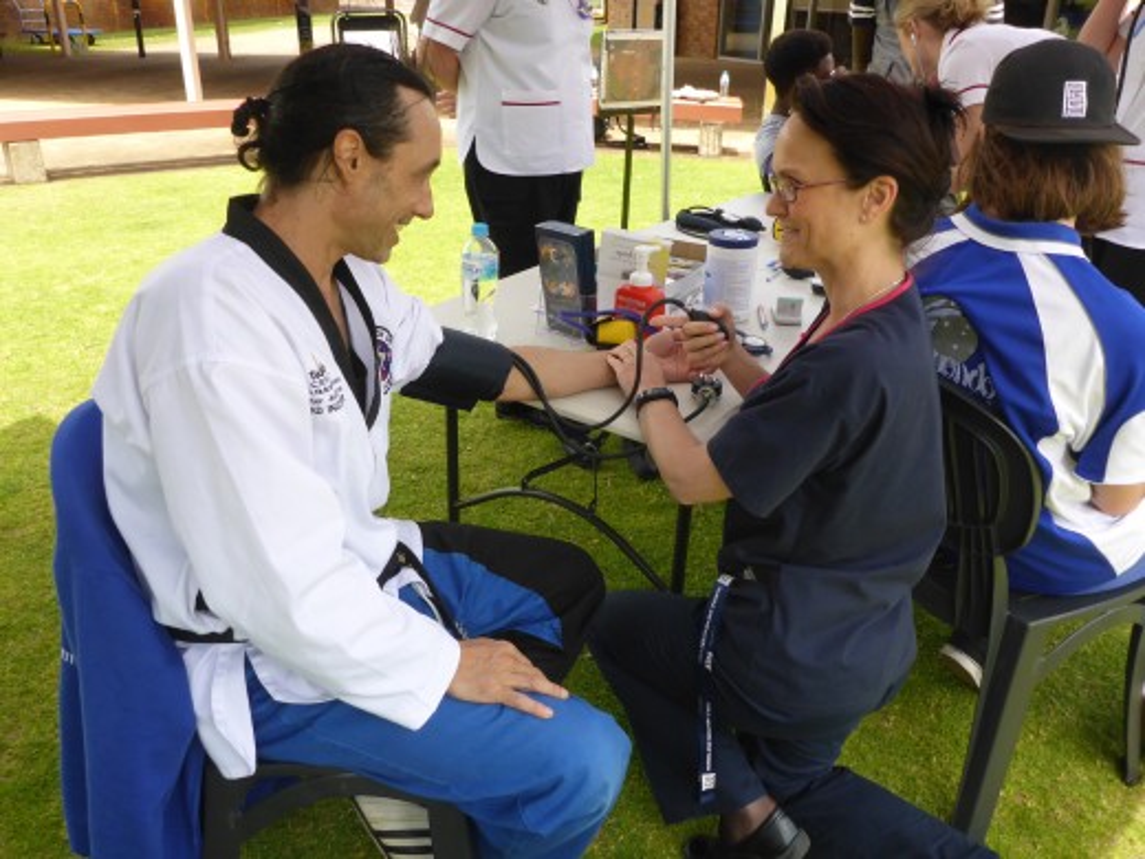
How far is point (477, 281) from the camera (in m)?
2.24
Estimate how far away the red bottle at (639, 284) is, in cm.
201.2
